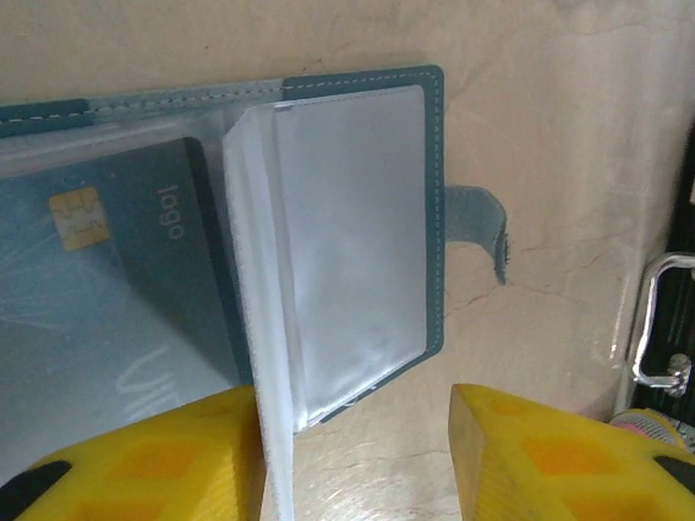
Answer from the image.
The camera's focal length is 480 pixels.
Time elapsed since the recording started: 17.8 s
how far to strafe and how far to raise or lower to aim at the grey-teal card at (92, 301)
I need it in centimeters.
5.5 left / 1.6 up
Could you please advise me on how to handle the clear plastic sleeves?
Please turn them gently one at a time, so that the thin plastic doesn't crease or tear.
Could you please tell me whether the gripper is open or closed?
The gripper is open, with a gap between its two yellow fingers.
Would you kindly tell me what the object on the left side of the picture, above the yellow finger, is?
It is a card with a gold chip, held in a clear plastic sleeve.
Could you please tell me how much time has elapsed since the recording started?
The time elapsed since the recording started is 17.8 seconds.
